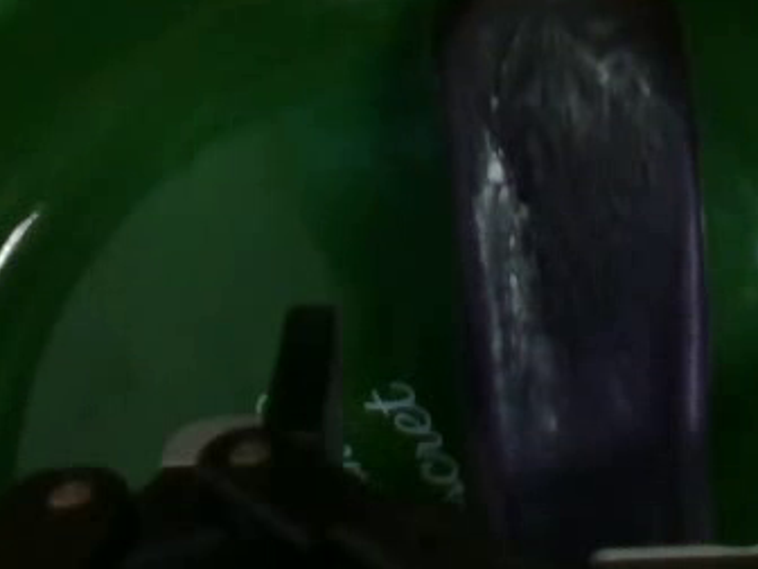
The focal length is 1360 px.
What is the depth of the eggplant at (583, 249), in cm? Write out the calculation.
Actual size ≈ 3.5 cm
Edges: (462, 259), (702, 241)
Size in the image = sqrt((702 - 462)^2 + (259 - 241)^2) = 241 px
Depth = focal length * actual size / size in the image = 1360 * 3.5 / 241 = 19.8 cm
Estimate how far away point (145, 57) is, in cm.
22.2
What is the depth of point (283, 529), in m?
0.125
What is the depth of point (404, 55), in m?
0.226
